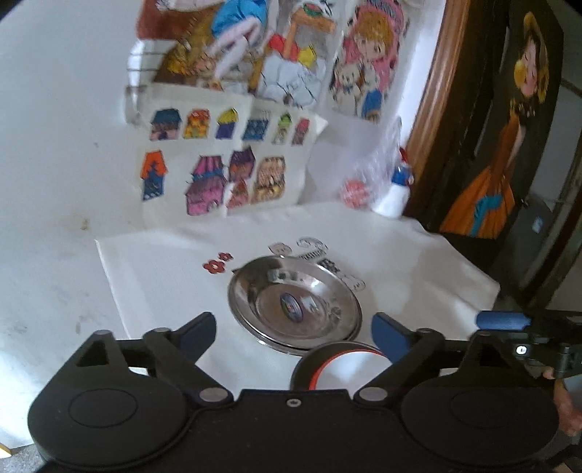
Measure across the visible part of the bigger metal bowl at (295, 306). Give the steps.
Actual span ≈ 16.0 cm
Edge pixels: (233, 275), (355, 336)
Span in the image = √((355 − 233)² + (336 − 275)²) = 136 px
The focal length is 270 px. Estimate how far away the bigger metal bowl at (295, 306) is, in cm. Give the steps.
Depth = focal length × actual span ÷ span in the image = 270 × 16.0 ÷ 136 = 31.8 cm
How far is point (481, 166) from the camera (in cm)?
88.0
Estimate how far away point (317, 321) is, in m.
0.331
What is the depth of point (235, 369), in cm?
25.2
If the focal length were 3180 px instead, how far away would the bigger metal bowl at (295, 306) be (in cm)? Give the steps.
Depth = focal length × actual span ÷ span in the image = 3180 × 16.0 ÷ 136 = 374.1 cm
